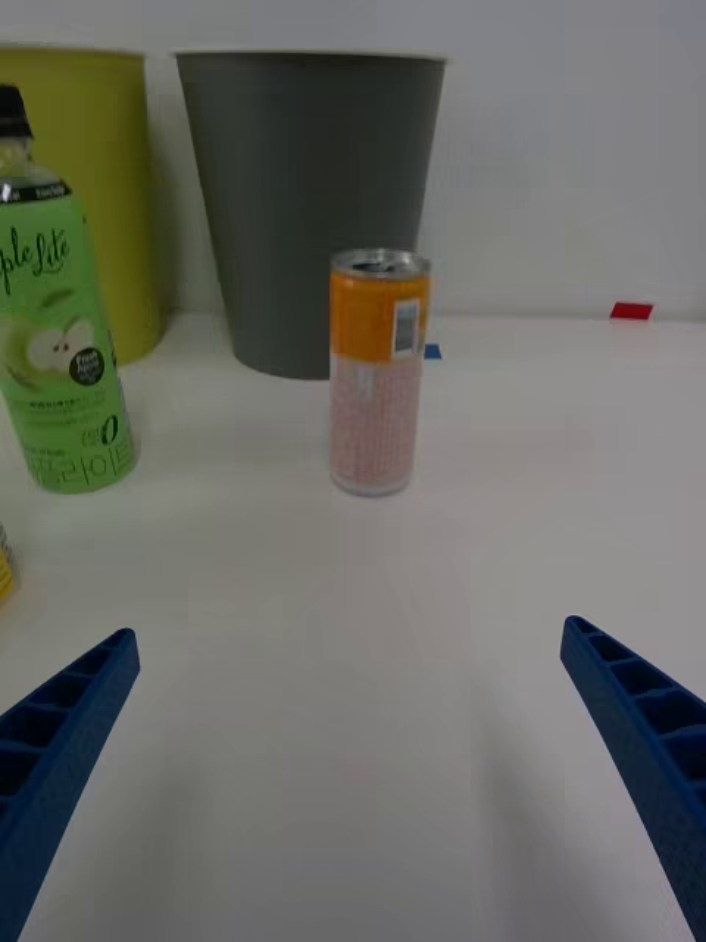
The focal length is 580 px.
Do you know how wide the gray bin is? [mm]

164

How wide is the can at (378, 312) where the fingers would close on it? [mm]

49

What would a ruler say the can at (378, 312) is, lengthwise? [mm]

139

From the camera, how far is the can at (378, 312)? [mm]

283

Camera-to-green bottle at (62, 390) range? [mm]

308

